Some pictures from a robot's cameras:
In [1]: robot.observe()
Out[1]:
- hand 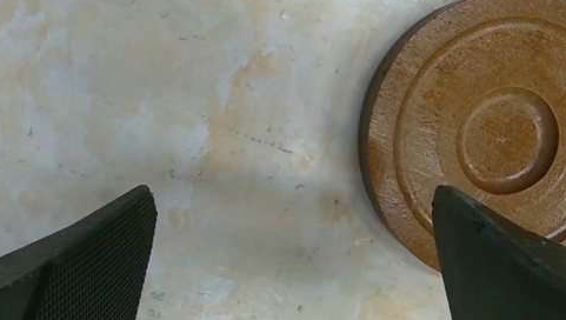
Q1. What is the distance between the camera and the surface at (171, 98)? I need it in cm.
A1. 18.2 centimeters

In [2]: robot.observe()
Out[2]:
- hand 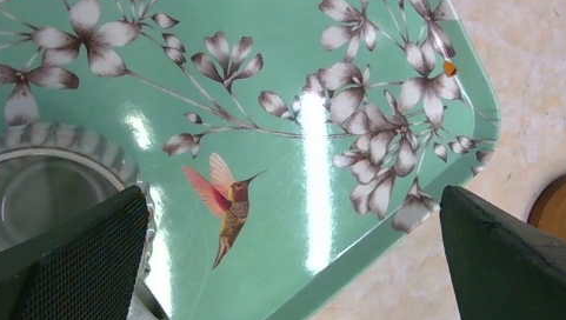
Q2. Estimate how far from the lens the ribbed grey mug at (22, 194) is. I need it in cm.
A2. 28.0 centimeters

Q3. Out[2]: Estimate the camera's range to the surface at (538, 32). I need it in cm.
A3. 40.8 centimeters

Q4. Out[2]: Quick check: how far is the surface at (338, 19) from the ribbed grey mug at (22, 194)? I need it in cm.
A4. 22.1 centimeters

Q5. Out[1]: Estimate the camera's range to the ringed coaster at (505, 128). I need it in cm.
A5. 18.8 centimeters

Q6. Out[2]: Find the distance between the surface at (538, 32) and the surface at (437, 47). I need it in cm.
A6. 10.6 centimeters

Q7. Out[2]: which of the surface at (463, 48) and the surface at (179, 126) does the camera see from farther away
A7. the surface at (463, 48)

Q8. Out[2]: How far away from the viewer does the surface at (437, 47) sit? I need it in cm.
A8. 36.9 centimeters

